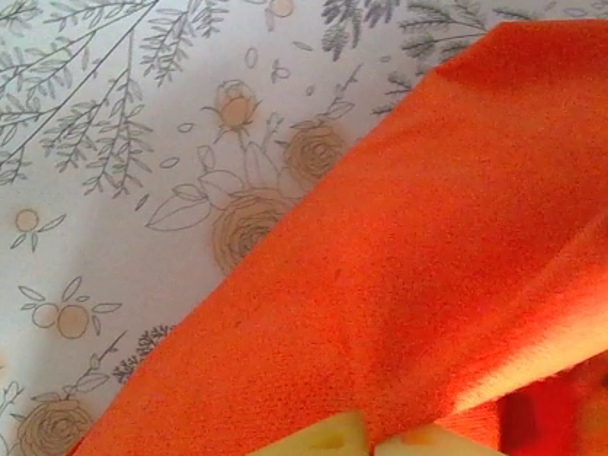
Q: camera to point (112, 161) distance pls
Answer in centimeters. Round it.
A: 23
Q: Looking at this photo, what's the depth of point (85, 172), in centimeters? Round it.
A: 23
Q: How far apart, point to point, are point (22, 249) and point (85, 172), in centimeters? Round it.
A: 4
